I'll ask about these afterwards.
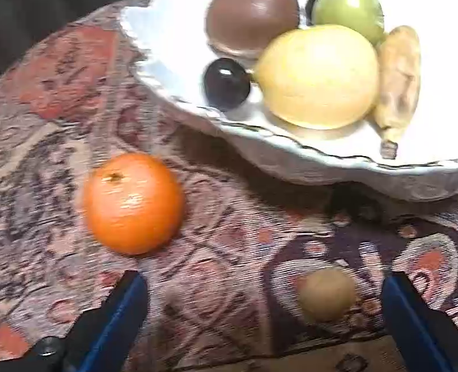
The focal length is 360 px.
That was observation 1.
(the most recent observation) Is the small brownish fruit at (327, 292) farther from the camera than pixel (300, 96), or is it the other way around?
pixel (300, 96)

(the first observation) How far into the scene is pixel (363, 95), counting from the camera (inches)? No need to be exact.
6

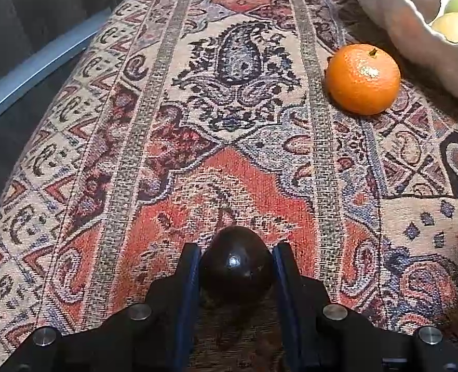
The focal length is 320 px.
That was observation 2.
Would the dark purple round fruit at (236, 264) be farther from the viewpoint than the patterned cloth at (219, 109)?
Nope.

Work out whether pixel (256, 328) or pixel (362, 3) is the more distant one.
pixel (362, 3)

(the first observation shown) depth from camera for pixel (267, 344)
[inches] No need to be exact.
5

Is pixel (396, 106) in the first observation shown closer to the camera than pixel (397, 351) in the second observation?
Nope.

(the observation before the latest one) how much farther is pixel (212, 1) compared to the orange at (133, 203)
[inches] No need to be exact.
2

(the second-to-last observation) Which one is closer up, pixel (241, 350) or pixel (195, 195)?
pixel (241, 350)

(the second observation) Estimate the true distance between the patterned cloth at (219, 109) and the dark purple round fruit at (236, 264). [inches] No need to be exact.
4

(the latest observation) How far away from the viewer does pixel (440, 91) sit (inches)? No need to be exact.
8

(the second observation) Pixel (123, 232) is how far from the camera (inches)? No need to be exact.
6

